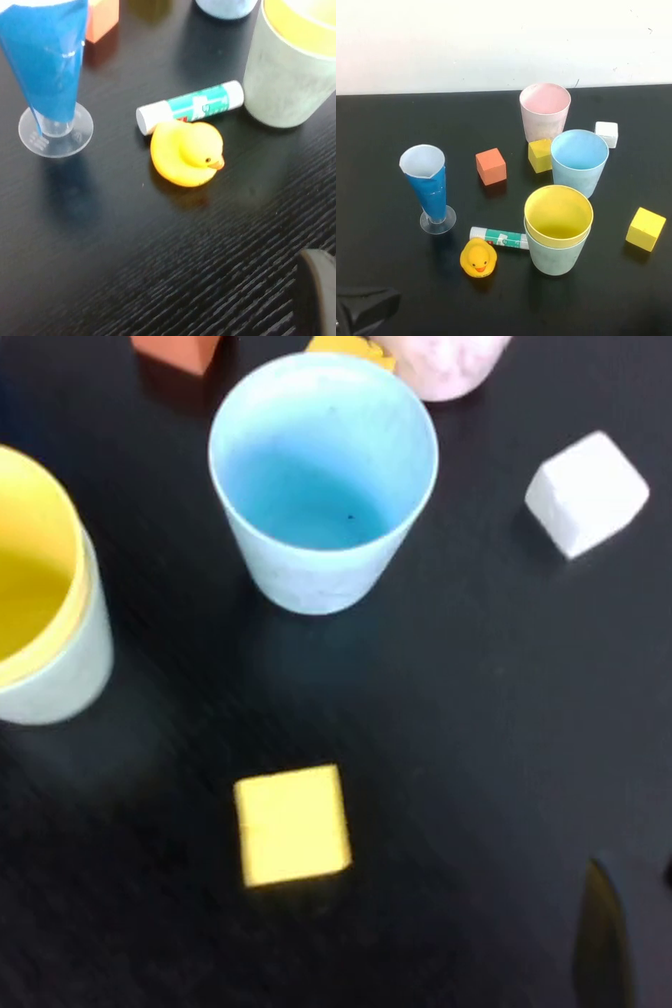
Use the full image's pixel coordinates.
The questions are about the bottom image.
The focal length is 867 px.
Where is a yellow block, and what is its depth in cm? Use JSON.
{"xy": [294, 826], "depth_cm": 33.2}
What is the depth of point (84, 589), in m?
0.281
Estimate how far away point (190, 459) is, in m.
0.403
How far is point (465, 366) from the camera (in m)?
0.401
